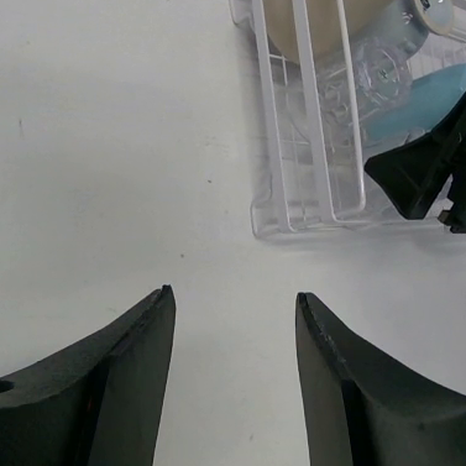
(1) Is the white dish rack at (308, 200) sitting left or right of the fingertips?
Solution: Right.
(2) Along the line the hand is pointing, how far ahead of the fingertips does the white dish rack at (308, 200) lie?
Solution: Roughly 28.9 cm.
